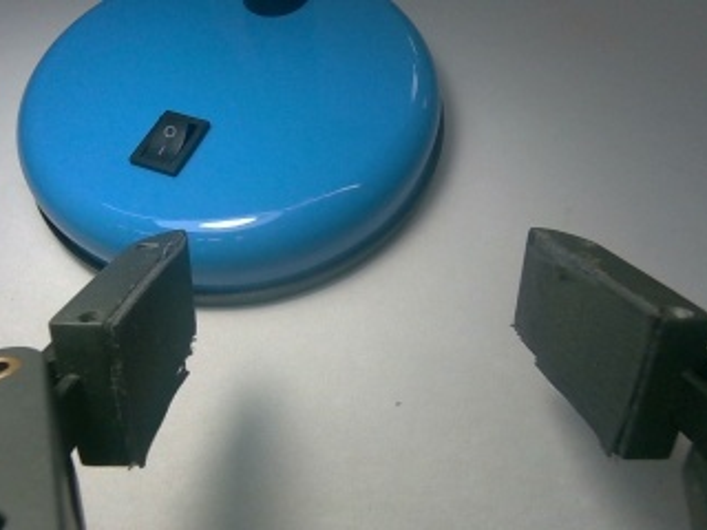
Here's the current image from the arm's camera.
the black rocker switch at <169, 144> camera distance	5.2 inches
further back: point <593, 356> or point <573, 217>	point <573, 217>
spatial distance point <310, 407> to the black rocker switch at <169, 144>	3.2 inches
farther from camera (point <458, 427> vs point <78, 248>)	point <78, 248>
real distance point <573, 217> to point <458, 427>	3.0 inches
